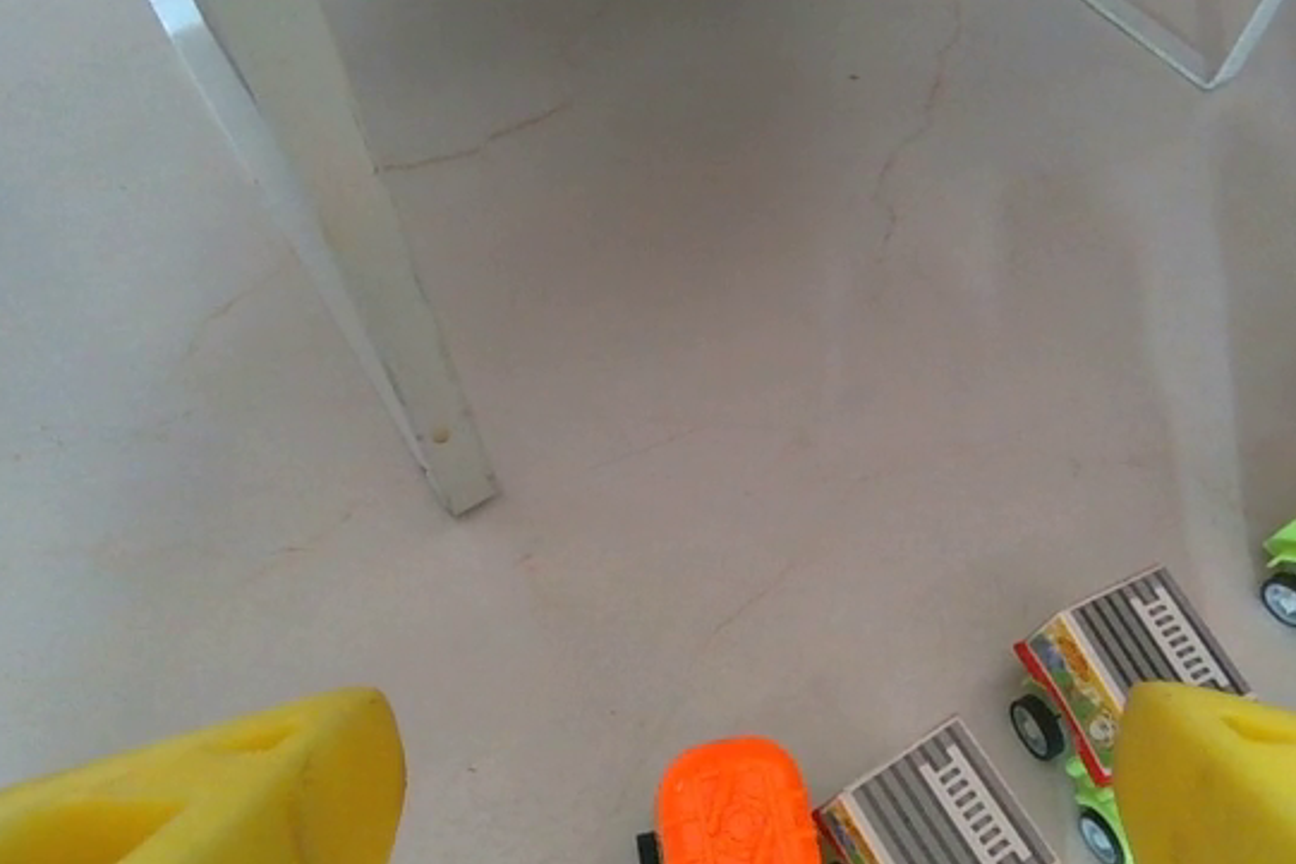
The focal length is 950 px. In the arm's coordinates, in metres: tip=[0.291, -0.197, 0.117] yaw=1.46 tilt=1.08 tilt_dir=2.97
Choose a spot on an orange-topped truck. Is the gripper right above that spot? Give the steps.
Orange-topped truck: at (741, 841)
Going straight down, the gripper lands at: (715, 853)
Offset right in the picture: about 0.004 m
Offset up in the picture: about 0.002 m
Picture right, in the arm's axes = (cos(yaw), sin(yaw)) = (cos(1.46), sin(1.46)) = (0.111, 0.994)
Picture up, in the arm's axes = (-sin(yaw), cos(yaw)) = (-0.994, 0.111)
Move = offset right * picture right + offset up * picture up = 0.004 * (0.111, 0.994) + 0.002 * (-0.994, 0.111) = (-0.002, 0.004) m
Target = tip + move = (0.291, -0.197) + (-0.002, 0.004) = (0.289, -0.193) m
Length of the move = sqrt((-0.002)^2 + 0.004^2) = 0.004 m
Lined up (within 0.02 m)? 0.004 < 0.02, so yes
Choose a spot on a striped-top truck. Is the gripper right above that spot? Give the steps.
Striped-top truck: at (945, 841)
Going straight down, the gripper lands at: (715, 853)
Offset right in the picture: about 0.037 m
Offset up in the picture: about 0.002 m
Picture right, in the arm's axes = (cos(yaw), sin(yaw)) = (cos(1.46), sin(1.46)) = (0.111, 0.994)
Picture up, in the arm's axes = (-sin(yaw), cos(yaw)) = (-0.994, 0.111)
Move = offset right * picture right + offset up * picture up = 0.037 * (0.111, 0.994) + 0.002 * (-0.994, 0.111) = (0.002, 0.037) m
Target = tip + move = (0.291, -0.197) + (0.002, 0.037) = (0.293, -0.160) m
Length of the move = sqrt(0.002^2 + 0.037^2) = 0.037 m
Lined up (within 0.02 m)? 0.037 >= 0.02, so no
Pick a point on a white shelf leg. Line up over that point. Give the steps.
White shelf leg: at (310, 171)
Going straight down, the gripper lands at: (715, 853)
Offset right in the picture: about -0.060 m
Offset up in the picture: about 0.072 m
Picture right, in the arm's axes = (cos(yaw), sin(yaw)) = (cos(1.46), sin(1.46)) = (0.111, 0.994)
Picture up, in the arm's axes = (-sin(yaw), cos(yaw)) = (-0.994, 0.111)
Move = offset right * picture right + offset up * picture up = -0.060 * (0.111, 0.994) + 0.072 * (-0.994, 0.111) = (-0.078, -0.052) m
Target = tip + move = (0.291, -0.197) + (-0.078, -0.052) = (0.213, -0.249) m
Length of the move = sqrt((-0.078)^2 + (-0.052)^2) = 0.094 m
Lined up to begin with (within 0.02 m)? 0.094 >= 0.02, so no
